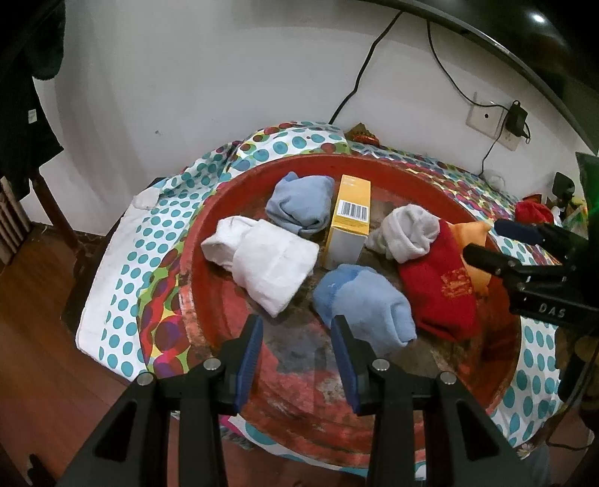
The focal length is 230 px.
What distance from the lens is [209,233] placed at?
0.185 metres

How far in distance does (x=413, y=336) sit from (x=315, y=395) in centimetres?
7.5

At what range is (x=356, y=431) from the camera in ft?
0.387

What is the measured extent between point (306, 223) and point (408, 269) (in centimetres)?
10.2

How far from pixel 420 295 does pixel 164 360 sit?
0.676 feet

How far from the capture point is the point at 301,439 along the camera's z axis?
0.088m

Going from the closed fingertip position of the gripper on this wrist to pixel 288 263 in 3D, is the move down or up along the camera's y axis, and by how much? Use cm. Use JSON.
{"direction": "up", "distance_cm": 3.2}

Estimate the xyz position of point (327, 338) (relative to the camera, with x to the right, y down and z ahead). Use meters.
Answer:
(0.024, 0.060, 0.164)

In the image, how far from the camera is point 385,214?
0.266 m

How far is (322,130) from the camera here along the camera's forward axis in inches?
14.61

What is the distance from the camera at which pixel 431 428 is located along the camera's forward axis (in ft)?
0.170

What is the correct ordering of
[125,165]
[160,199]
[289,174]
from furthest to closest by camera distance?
[125,165] > [160,199] > [289,174]

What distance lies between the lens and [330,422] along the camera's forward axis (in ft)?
0.403

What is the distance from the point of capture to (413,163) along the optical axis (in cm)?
38.5

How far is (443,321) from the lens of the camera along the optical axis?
14.3 centimetres

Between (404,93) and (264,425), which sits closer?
(264,425)

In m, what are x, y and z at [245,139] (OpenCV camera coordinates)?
(-0.093, -0.219, 0.379)

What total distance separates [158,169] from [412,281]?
27.10 inches

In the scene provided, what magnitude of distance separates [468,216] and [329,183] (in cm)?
18.4

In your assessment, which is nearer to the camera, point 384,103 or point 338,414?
point 338,414

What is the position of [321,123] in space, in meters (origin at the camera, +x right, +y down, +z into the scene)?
(0.052, -0.275, 0.409)

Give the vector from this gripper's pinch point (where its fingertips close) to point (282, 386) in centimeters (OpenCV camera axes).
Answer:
(-0.9, 5.1, 0.8)

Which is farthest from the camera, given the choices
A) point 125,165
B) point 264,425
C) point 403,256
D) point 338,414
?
point 125,165

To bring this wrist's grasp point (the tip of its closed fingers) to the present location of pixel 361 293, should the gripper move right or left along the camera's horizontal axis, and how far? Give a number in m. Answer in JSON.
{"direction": "right", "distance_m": 0.042}

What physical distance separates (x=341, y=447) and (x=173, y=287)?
18.0 cm

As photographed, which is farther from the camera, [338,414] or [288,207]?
[288,207]

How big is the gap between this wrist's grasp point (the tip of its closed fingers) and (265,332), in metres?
0.045
